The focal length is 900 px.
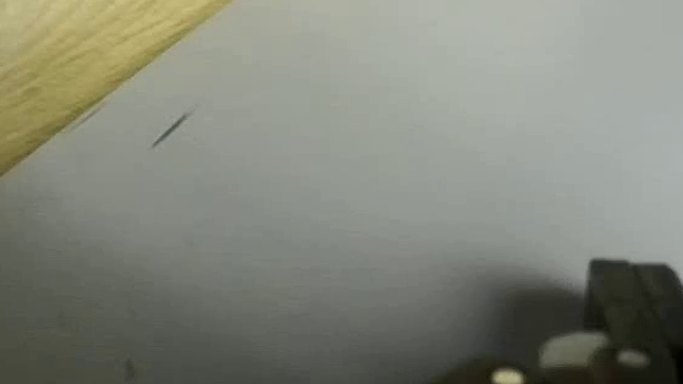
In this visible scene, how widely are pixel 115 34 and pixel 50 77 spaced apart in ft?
0.105

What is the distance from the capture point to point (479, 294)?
0.194m

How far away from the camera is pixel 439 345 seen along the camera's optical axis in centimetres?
18.8

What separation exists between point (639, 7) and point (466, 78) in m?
0.052

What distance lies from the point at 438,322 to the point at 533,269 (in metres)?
0.024

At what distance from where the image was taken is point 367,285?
8.29 inches

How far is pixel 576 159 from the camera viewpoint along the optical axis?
0.693 ft

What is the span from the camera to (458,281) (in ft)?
0.652

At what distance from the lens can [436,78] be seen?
0.261 metres

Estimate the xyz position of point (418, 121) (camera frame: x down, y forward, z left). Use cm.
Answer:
(-1.9, 24.9, -2.2)

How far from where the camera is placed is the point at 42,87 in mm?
385

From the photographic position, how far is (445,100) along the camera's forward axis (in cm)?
25.1

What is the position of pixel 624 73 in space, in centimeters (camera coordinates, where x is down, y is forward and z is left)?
(-3.1, 22.6, -7.3)
